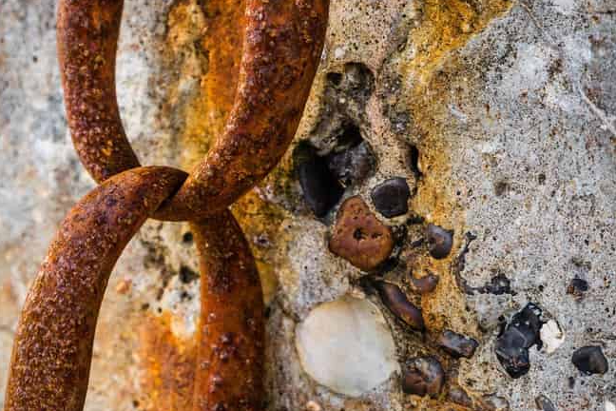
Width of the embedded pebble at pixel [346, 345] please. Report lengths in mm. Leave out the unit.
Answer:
32
